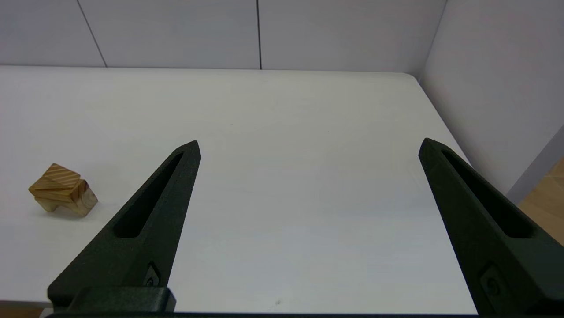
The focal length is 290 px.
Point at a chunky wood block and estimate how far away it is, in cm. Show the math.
Pixel: (59, 189)
Endpoints: (43, 174), (85, 215)
Size in pixels = √((85 − 43)² + (215 − 174)²) = 59 px
True size ≈ 7.2 cm
Distance from the camera = focal length × true size ÷ size in pixels = 290 × 7.2 ÷ 59 = 35.4 cm
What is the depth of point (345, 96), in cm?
60.6
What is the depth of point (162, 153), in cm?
47.0
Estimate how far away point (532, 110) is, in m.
0.36
